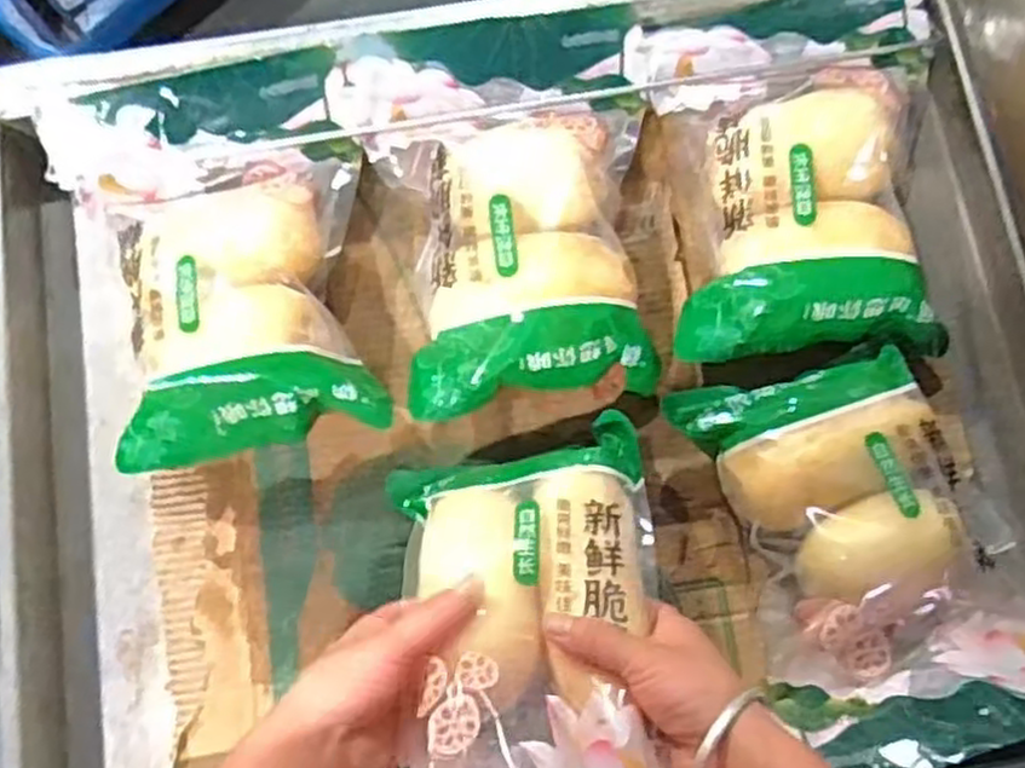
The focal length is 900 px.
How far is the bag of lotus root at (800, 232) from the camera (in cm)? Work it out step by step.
Endpoints: (808, 71), (808, 350)
Physical size ~ 18.7 cm
Size in pixels = 350 - 71 = 279 px
Distance from the camera = focal length * physical size / size in pixels = 900 * 18.7 / 279 = 60.3 cm
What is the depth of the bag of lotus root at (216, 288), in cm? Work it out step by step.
Endpoints: (132, 105), (204, 464)
Physical size ~ 23.9 cm
Size in pixels = sqrt((204 - 132)**2 + (464 - 105)**2) = 366 px
Distance from the camera = focal length * physical size / size in pixels = 900 * 23.9 / 366 = 58.8 cm
